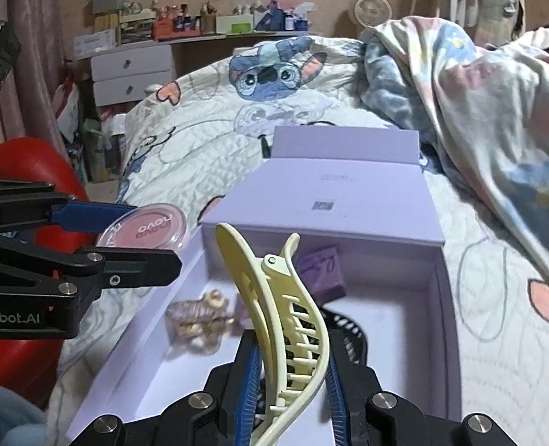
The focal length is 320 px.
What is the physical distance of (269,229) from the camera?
0.280 metres

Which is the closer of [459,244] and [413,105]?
[459,244]

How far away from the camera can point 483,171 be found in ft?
1.201

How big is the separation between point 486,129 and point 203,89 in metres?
0.570

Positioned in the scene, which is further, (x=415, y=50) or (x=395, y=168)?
(x=415, y=50)

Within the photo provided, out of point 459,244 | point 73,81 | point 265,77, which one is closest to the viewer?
point 459,244

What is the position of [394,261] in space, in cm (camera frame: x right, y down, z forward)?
(10.2, 3.2, 25.7)

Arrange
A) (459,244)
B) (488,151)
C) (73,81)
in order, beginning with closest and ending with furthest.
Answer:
(459,244)
(488,151)
(73,81)

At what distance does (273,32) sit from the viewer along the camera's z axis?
131.7 cm

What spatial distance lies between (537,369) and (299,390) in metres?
0.242

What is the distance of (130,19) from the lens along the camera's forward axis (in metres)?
1.369

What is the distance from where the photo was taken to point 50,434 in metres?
0.170

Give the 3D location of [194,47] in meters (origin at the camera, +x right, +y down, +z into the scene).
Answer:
(-0.419, -0.914, 1.440)

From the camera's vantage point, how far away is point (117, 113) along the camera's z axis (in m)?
1.372

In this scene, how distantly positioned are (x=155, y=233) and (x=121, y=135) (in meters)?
0.545

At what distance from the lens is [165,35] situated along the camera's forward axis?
145.0 centimetres

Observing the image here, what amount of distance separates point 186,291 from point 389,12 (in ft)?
5.949

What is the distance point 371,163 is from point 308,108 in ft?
0.895

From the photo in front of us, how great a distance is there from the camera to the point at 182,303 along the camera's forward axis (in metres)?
0.249

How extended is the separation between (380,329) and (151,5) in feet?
6.423

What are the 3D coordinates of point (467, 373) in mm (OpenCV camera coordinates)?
(148, 114, 192)

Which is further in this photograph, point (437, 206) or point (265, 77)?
point (265, 77)

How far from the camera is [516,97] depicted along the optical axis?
1.142 ft
